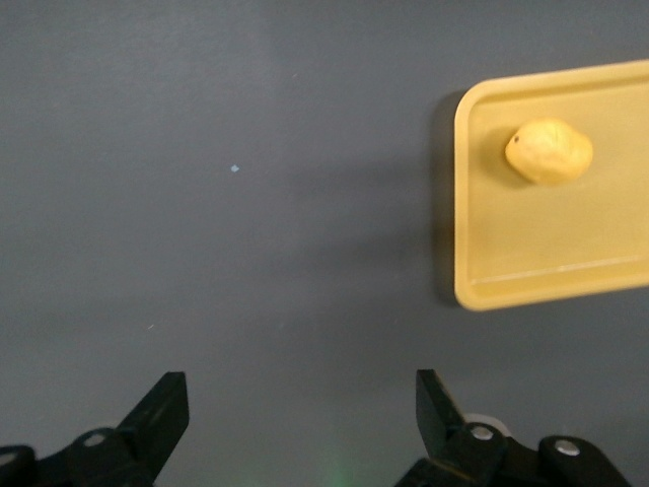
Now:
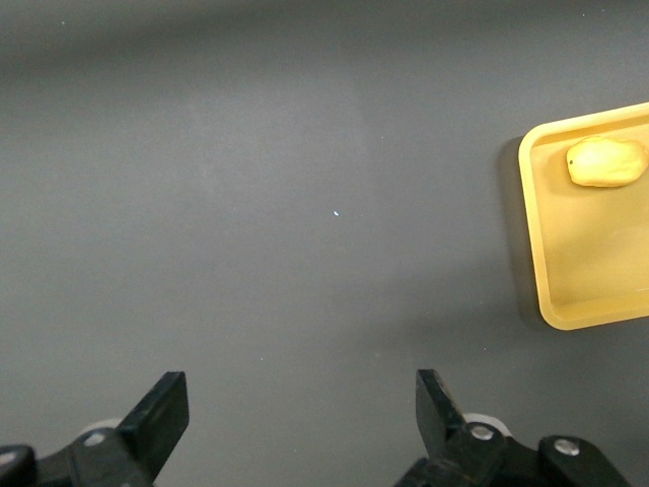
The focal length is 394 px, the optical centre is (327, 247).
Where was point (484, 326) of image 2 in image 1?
[396, 300]
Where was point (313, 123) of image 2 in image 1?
[205, 47]
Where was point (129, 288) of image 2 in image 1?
out of view
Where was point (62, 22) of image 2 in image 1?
out of view
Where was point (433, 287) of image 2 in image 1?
[345, 259]
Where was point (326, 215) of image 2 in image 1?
[222, 170]
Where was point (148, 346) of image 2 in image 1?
[8, 311]
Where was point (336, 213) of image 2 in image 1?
[235, 168]
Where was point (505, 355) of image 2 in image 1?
[415, 329]
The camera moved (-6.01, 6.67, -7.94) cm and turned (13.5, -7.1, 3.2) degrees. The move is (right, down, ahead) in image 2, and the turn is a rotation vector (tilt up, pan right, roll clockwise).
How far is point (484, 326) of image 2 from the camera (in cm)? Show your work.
Match in image 1: (396, 300)
Lens distortion: small
With the camera's turn undone = (396, 300) rotated by (-13.5, 7.1, -3.2) degrees = (460, 397)
Shift in y = 397 − 326 = 71 px
Pixels from centre = 397 − 247 = 150 px
Depth = (focal length × move down − pixels from centre × move ahead) ÷ shift = (394 × 6.67 − 150 × (-7.94)) ÷ 71 = (2627.98 − (-1191)) ÷ 71 = 3818.98 ÷ 71 = 53.8 cm
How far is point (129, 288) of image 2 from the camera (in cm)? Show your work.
Match in image 1: out of view, so can't triangulate
Depth ≈ 54.2 cm
